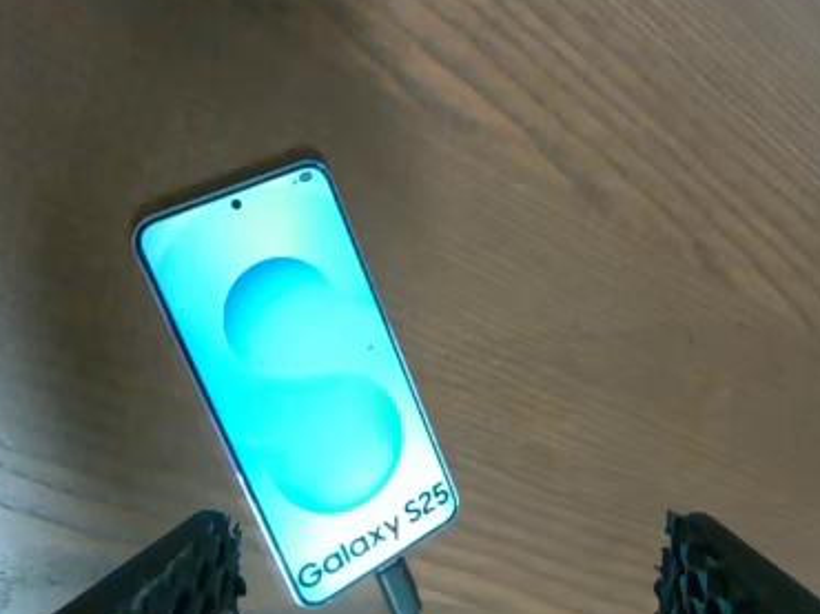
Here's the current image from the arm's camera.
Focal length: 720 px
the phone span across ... 2.7 inches
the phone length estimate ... 5.7 inches
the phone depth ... 9.4 inches
